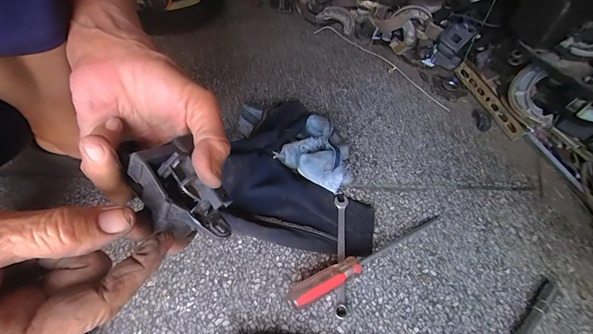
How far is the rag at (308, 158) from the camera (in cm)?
40.1
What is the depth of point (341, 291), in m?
0.34
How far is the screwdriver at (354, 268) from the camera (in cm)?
33.2
